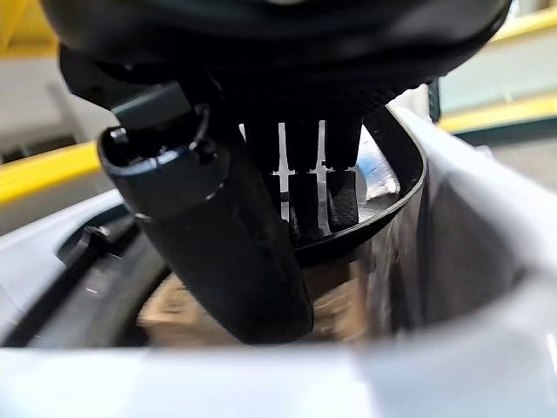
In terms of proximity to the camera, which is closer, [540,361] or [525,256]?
[540,361]

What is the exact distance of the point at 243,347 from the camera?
0.094 meters

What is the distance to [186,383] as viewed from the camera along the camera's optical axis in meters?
0.076

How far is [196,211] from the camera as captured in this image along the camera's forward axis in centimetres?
5.7

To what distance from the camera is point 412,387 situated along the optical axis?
0.065 metres

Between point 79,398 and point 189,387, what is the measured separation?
0.125ft

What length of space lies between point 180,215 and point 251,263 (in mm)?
21

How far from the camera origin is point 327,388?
6.8 centimetres

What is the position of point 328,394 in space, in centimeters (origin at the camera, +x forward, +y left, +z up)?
(6.7, -1.3, -4.6)

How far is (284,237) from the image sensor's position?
0.072 m

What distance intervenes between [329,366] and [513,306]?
0.196 ft

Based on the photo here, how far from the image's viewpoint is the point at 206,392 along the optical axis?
0.238ft

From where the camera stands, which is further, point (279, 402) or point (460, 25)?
point (279, 402)

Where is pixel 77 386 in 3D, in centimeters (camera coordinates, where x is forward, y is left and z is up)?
(8.4, 6.5, -5.6)

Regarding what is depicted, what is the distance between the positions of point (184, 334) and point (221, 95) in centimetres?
11.2

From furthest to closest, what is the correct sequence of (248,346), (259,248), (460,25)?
(248,346) → (259,248) → (460,25)

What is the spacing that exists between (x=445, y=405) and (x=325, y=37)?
0.083 m

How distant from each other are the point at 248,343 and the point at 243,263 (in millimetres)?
38

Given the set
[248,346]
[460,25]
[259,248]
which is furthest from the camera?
[248,346]

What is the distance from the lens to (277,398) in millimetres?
68

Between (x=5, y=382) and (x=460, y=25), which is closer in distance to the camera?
(x=460, y=25)

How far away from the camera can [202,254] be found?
6.3 centimetres

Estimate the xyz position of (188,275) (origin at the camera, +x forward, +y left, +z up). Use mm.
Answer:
(68, 23, -16)
